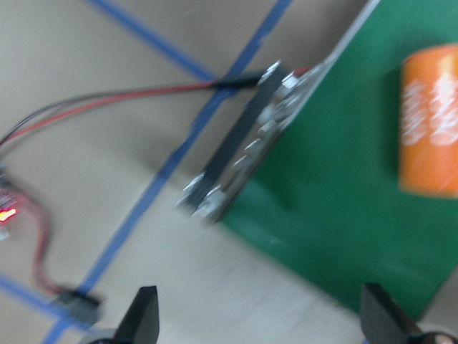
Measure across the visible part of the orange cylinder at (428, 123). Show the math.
Physical span ~ 9.0 cm
Opposite edges: (428, 49), (428, 195)
Span in the image = 195 - 49 = 146 px
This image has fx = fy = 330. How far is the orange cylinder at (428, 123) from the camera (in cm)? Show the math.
Depth = focal length * physical span / span in the image = 330 * 9.0 / 146 = 20.3 cm
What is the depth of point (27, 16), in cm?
25.2
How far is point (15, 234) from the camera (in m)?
0.27
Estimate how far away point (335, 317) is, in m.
0.30
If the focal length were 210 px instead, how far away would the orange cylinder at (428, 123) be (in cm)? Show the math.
Depth = focal length * physical span / span in the image = 210 * 9.0 / 146 = 12.9 cm
